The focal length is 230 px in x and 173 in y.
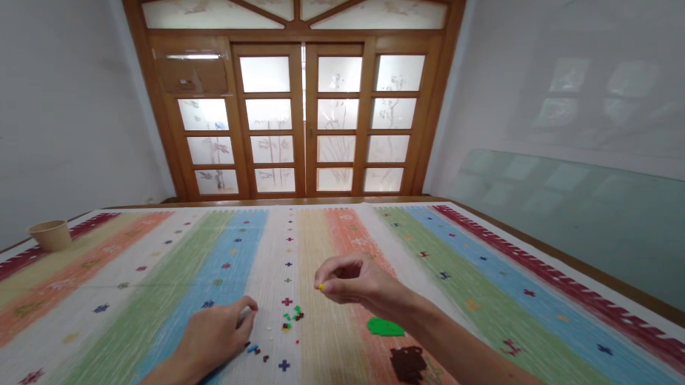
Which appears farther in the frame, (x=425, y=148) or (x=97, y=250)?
(x=425, y=148)

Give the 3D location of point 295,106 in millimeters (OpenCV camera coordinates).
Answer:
(-429, -1052, 2010)

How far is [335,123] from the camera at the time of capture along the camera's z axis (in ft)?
7.208

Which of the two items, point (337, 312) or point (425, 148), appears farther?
point (425, 148)

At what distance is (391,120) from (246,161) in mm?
1524

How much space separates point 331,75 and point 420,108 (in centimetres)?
93.2

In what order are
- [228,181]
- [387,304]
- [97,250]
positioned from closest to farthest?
[387,304] → [97,250] → [228,181]

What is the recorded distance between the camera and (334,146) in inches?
91.53

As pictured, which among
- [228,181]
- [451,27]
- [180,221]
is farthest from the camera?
[228,181]

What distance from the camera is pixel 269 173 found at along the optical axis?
2.400 m

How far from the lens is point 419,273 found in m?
0.583

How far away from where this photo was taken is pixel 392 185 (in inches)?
110.10

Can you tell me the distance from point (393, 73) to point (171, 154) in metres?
2.335

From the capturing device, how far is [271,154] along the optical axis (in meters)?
2.244

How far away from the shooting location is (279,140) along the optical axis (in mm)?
2194

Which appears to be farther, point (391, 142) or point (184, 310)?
point (391, 142)

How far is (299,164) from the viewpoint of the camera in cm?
238.6

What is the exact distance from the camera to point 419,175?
270.8 cm

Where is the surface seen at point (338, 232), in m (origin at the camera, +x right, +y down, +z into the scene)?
(-0.016, 0.162, 0.730)

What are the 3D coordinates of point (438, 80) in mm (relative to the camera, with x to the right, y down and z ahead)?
(829, -1305, 2078)

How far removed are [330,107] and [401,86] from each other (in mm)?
657

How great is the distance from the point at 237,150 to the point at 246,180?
1.469ft

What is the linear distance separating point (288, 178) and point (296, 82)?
1257mm
